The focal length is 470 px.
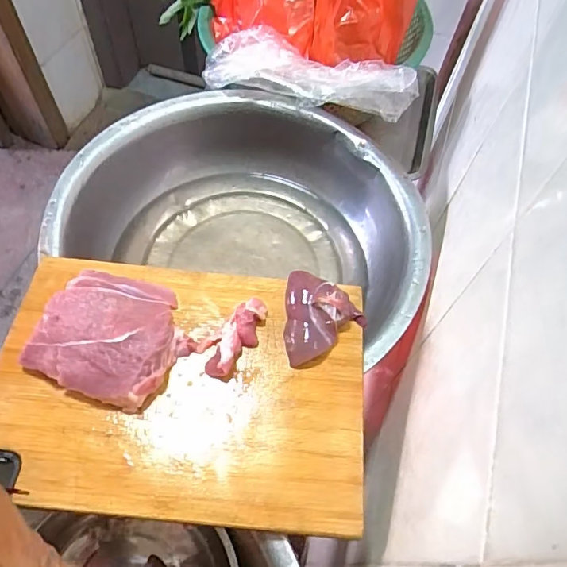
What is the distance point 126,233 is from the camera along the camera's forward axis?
0.635 meters

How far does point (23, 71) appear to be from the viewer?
1372 mm

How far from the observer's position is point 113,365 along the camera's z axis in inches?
15.21

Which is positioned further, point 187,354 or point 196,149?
point 196,149

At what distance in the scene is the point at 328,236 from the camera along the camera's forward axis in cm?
66.5

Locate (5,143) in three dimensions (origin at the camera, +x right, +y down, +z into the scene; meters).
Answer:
(-0.904, -0.455, 1.513)

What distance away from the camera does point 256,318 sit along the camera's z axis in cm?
44.3

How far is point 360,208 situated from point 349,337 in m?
0.261

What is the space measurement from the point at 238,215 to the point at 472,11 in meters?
0.602

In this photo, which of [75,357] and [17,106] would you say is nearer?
[75,357]

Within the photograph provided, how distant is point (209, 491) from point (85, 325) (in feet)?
0.564

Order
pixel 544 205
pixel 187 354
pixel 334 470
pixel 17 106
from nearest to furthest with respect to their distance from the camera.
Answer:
1. pixel 334 470
2. pixel 187 354
3. pixel 544 205
4. pixel 17 106

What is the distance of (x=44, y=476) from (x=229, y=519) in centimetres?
15.1

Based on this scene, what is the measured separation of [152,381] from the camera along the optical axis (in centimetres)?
39.7

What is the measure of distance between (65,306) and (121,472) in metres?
0.151

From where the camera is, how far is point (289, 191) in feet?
2.299

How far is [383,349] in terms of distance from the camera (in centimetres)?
46.1

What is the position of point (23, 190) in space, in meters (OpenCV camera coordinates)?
(-0.831, -0.298, 1.488)

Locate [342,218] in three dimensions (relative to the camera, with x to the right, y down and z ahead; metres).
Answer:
(0.085, -0.093, 0.672)

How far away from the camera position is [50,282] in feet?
1.519

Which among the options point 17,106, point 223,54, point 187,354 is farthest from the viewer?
point 17,106

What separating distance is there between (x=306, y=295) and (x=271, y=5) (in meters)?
0.459

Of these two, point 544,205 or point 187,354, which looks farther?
point 544,205
